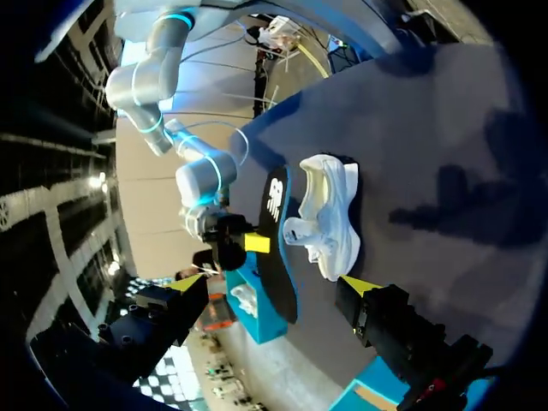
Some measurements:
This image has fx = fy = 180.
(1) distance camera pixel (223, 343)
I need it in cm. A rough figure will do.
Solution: Close to 618 cm.
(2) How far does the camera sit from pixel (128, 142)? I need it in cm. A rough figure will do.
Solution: Roughly 152 cm.
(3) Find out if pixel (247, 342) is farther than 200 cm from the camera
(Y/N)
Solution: Y.
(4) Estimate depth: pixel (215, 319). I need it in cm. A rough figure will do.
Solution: I'd say 309 cm.
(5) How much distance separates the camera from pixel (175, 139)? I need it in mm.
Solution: Around 563 mm.
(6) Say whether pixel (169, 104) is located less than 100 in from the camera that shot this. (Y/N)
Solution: Y.
